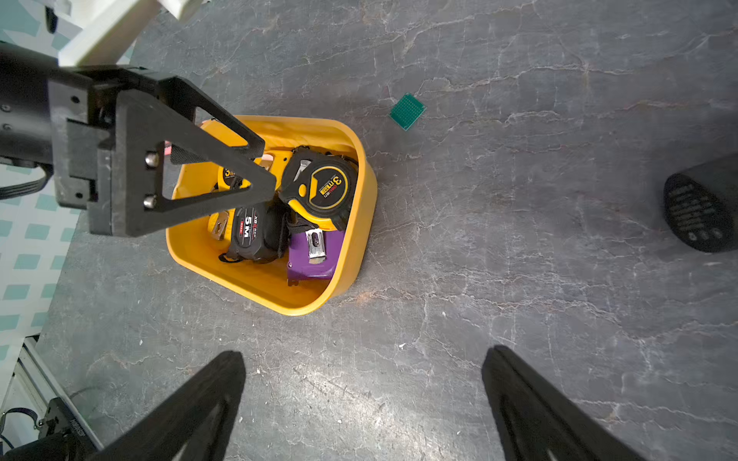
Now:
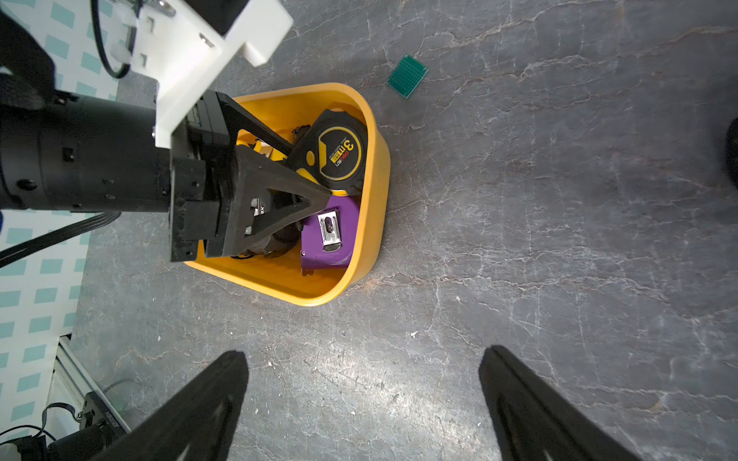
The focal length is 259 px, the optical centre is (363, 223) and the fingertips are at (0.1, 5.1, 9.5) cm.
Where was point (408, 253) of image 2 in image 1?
[400, 270]
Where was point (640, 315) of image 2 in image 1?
[598, 335]
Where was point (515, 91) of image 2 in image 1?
[500, 135]
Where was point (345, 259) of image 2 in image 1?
[329, 272]
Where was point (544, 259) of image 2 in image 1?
[520, 282]
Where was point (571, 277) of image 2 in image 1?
[542, 299]
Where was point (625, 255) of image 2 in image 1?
[586, 282]
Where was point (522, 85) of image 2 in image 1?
[506, 130]
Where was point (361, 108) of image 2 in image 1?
[354, 144]
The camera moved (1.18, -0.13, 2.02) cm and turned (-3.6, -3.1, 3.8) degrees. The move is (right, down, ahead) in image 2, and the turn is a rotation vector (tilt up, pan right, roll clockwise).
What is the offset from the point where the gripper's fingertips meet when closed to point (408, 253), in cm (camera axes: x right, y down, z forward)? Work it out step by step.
Match in image 1: (400, 270)
Lens distortion: small
Without the rotation = (400, 270) rotated by (3.6, 3.1, -3.8) degrees = (417, 251)
Disparity in x = 417 − 408 = 9 px, too small to triangulate
Depth ≈ 23.0 cm
Right of the camera ≈ 4.0 cm
Down from the camera ≈ 2.5 cm
From the fingertips = (right, down, depth) − fingertips = (4.0, 2.5, 23.0) − (0.1, 5.1, 9.5) = (3.9, -2.6, 13.5) cm
Would the fingertips close on that exact spot? no
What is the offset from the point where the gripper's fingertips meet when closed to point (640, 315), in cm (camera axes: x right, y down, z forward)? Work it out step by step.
Match in image 1: (598, 335)
Lens distortion: small
Without the rotation = (598, 335) rotated by (3.6, 3.1, -3.8) degrees = (626, 305)
Disparity in x = 626 − 640 = -14 px
Pixels from centre = 626 − 363 = 263 px
Depth = (focal length × move right − pixels from centre × move ahead) ÷ disparity = (259 × 1.18 − 263 × 2.02) ÷ (-14) = (305.62 − 531.26) ÷ (-14) = -225.64 ÷ (-14) = 16.1 cm
Right of the camera ≈ 17.3 cm
Down from the camera ≈ 5.4 cm
From the fingertips = (right, down, depth) − fingertips = (17.3, 5.4, 16.1) − (0.1, 5.1, 9.5) = (17.2, 0.3, 6.6) cm
Would the fingertips close on that exact spot? no
